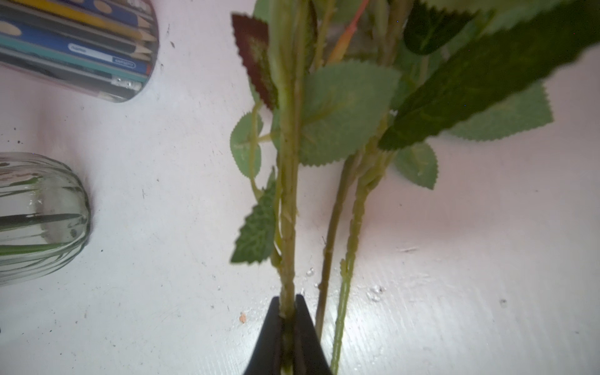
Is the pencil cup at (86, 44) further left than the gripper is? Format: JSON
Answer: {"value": true}
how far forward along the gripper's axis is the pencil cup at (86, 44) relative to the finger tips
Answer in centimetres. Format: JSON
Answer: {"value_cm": 8.7}
